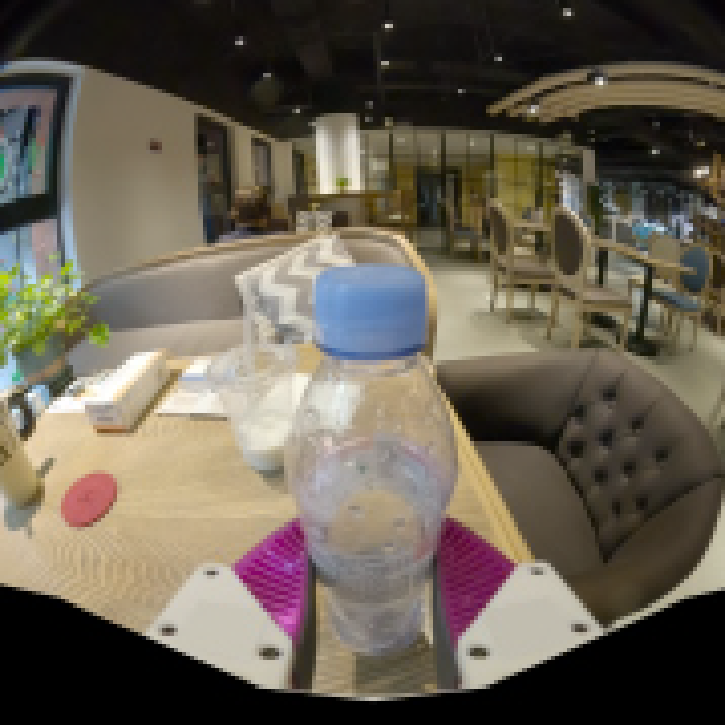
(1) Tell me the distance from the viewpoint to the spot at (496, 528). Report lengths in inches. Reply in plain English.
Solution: I'd estimate 10.1 in.
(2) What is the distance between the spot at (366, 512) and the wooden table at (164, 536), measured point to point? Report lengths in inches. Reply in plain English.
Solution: Somewhere around 10.8 in.
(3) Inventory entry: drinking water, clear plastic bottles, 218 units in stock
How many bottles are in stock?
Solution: 218 units
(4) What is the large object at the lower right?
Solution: It is a dark grey armchair with a tufted back.
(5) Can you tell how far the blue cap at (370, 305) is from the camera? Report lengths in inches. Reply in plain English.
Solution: It's roughly 3.0 in from the lens.
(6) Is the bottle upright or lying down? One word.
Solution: Upright
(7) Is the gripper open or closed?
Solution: Partly open, around a bottle
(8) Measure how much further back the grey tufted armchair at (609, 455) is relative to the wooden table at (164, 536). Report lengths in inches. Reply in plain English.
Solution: The grey tufted armchair at (609, 455) is 10.9 in farther back.
